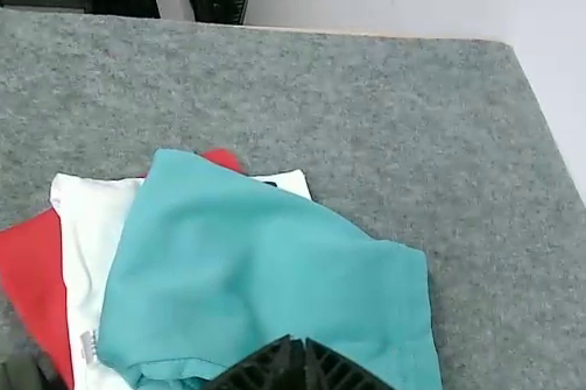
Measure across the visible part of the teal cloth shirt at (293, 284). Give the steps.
True span ~ 15.6 cm
Edge pixels: (112, 266), (427, 298)
Span in the image = sqrt((427 - 112)**2 + (298 - 266)**2) = 317 px
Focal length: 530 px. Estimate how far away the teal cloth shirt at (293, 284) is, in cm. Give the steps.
Depth = focal length * true span / span in the image = 530 * 15.6 / 317 = 26.1 cm
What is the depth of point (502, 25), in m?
0.444
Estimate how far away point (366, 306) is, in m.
0.271
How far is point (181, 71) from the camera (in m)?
0.337
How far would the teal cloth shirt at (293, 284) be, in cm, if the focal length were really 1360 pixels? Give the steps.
Depth = focal length * true span / span in the image = 1360 * 15.6 / 317 = 66.9 cm
